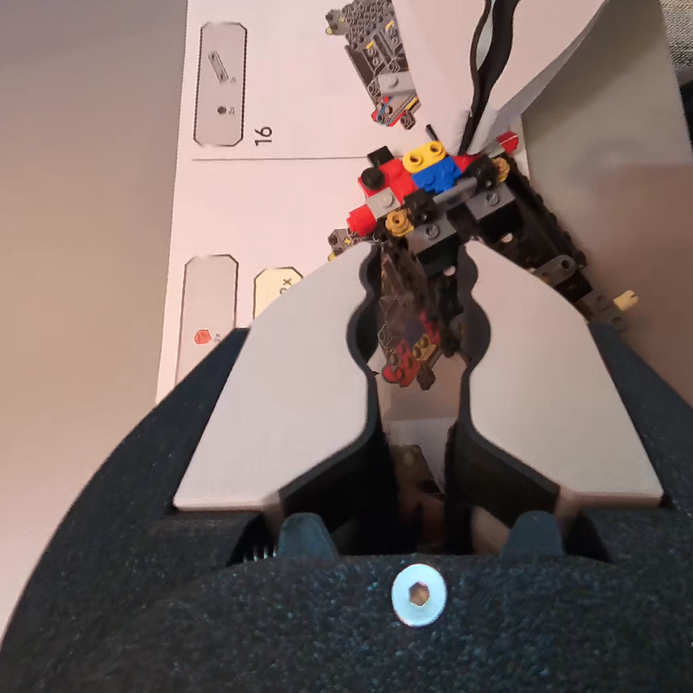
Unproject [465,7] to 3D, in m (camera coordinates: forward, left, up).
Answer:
(0.100, -0.030, 0.087)

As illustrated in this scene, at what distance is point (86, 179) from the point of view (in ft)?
0.558

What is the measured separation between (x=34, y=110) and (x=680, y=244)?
0.243 m

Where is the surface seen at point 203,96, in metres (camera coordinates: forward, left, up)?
(0.171, 0.052, 0.096)

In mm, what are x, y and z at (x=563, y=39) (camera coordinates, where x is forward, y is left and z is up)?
(104, -59, 83)

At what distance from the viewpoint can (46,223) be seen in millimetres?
169

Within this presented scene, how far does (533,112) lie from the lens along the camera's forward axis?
0.522 ft

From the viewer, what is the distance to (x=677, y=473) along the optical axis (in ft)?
0.204

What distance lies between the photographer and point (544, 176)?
15.5 centimetres

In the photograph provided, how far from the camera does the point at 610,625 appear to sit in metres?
0.048

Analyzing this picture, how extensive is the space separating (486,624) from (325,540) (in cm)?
2.2

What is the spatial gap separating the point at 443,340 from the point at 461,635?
103mm

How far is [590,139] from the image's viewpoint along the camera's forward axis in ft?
0.510

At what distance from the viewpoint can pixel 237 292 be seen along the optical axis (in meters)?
0.160

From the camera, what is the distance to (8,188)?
172 mm
